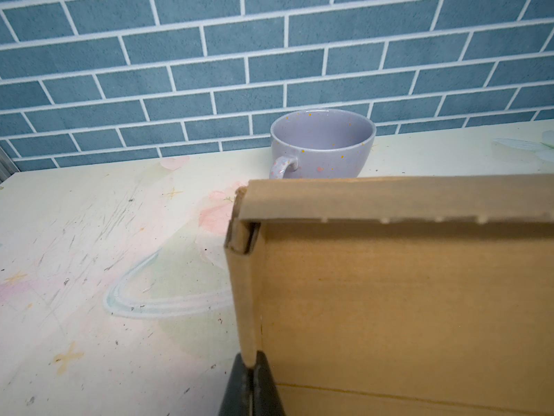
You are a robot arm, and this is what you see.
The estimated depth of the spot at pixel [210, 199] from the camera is 0.323 m.
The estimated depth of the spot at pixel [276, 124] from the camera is 0.305 m.
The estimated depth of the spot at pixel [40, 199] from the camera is 0.332 m.
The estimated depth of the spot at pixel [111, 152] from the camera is 0.441 m.
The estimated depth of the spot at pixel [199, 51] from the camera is 0.374 m.
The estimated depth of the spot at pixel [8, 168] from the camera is 0.413 m.
